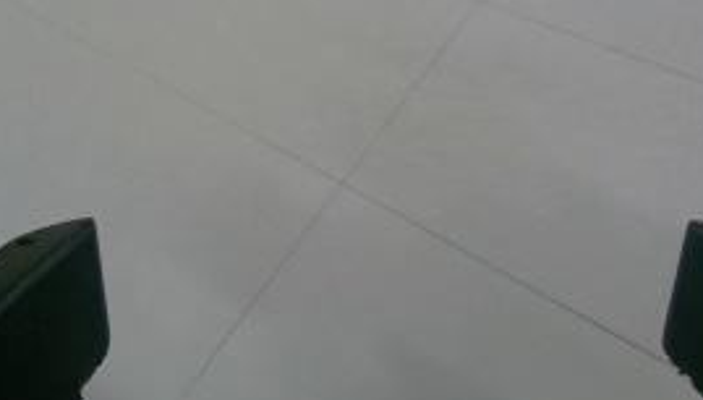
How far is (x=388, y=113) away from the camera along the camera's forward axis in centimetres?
20.4

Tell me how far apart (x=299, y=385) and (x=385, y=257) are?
47mm

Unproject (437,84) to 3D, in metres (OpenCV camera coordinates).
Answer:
(0.031, -0.041, 0.207)

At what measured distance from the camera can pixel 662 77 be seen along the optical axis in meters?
0.195

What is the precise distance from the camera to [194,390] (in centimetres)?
16.9

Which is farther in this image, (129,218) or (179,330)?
(129,218)

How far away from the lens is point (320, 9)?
23.1 cm

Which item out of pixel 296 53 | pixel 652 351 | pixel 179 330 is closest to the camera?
pixel 652 351

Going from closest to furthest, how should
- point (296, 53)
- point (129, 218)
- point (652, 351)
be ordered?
point (652, 351) < point (129, 218) < point (296, 53)

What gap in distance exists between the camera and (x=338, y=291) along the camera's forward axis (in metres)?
0.177

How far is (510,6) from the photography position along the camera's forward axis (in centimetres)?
21.8

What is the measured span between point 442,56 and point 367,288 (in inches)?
3.65

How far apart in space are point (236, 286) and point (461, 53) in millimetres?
116

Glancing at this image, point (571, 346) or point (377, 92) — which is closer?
point (571, 346)

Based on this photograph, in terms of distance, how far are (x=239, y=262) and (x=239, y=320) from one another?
0.019 meters

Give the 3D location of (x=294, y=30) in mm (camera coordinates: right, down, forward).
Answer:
(-23, -68, 228)

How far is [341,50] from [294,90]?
2.4cm

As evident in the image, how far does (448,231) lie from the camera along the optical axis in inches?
7.13

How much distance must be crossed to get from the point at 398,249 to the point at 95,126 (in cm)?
13.0

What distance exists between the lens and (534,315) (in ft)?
0.544

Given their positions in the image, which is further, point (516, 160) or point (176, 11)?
point (176, 11)

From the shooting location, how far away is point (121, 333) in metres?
0.181

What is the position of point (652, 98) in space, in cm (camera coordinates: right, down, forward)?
(10.0, -3.4, 19.2)
